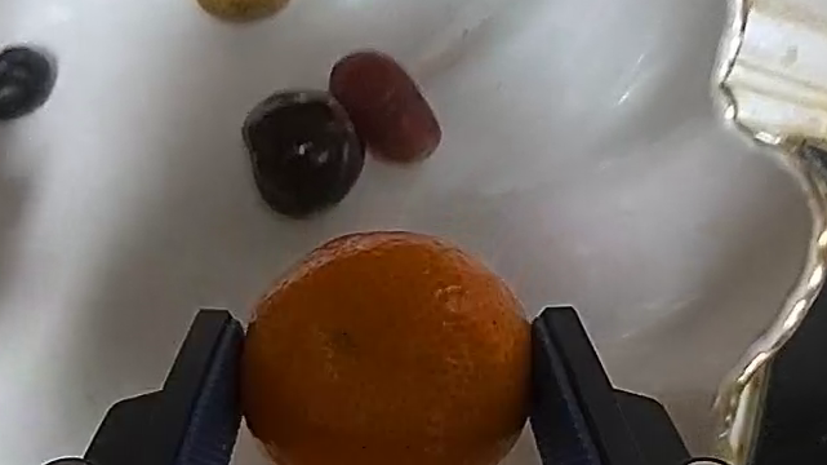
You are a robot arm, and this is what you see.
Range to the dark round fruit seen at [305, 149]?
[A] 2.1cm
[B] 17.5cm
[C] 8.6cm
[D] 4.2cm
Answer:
B
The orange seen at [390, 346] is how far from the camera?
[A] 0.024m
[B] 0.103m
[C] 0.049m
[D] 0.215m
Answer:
B
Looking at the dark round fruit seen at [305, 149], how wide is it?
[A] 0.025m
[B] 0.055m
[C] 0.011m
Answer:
A
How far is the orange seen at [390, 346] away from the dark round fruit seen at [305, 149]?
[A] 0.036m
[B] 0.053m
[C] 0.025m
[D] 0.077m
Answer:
D
